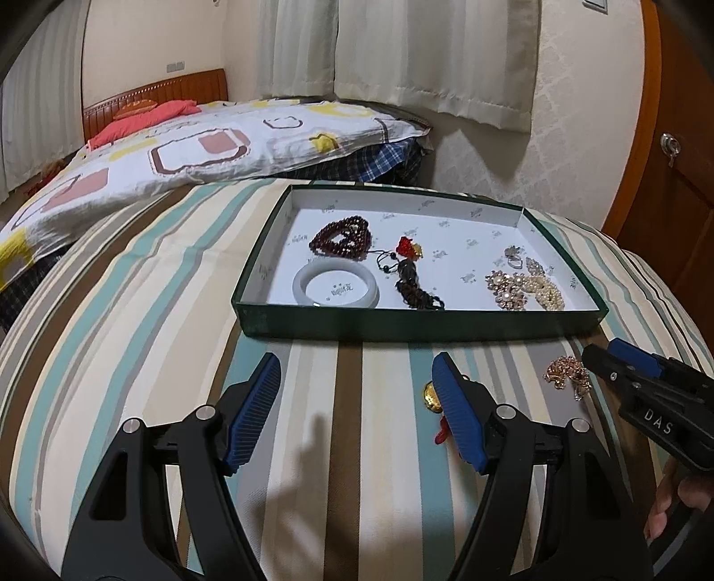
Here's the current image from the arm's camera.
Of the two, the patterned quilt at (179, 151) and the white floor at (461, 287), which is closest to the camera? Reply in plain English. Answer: The white floor is the nearer one.
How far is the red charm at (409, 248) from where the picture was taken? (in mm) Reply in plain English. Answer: Looks like 271 millimeters.
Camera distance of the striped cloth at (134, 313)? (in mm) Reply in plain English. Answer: Somewhere near 190 millimeters.
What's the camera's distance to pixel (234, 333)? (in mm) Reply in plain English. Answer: About 190 millimeters.
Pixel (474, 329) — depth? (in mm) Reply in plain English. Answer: Its depth is about 186 millimeters.
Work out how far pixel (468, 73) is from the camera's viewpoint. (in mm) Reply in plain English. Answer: That's 628 millimeters.
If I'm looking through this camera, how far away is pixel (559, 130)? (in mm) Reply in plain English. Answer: It's about 569 millimeters away.
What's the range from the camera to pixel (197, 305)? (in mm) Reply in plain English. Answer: It's roughly 207 millimeters from the lens.
